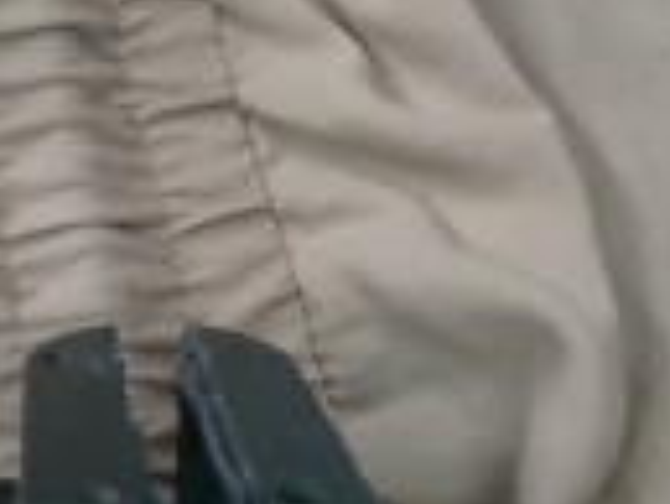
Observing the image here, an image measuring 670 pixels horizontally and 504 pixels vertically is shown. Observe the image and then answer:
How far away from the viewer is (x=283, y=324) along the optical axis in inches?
5.40

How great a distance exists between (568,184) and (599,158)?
0.053 ft

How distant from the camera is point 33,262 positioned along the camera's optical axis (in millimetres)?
138

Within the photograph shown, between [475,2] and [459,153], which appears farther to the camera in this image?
[475,2]

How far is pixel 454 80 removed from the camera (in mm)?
158

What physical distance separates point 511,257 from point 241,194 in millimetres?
34

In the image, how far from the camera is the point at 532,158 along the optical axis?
0.485ft

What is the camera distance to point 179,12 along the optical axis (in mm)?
165

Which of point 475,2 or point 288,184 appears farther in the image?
point 475,2

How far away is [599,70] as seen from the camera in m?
0.167

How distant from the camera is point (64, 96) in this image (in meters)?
0.149

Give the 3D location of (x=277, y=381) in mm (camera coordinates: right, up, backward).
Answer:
(-5, -11, -101)

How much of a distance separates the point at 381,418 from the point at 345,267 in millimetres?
18

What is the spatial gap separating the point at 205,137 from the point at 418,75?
0.029 meters

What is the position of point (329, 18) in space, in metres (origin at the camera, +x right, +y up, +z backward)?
(-0.002, 0.033, -0.170)

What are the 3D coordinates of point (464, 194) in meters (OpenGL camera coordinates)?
(0.015, 0.007, -0.148)

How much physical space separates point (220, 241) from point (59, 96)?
0.029 meters

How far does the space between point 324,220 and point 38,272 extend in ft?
0.118

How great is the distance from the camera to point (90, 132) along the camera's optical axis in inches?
5.81

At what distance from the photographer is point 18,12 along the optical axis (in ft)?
0.498
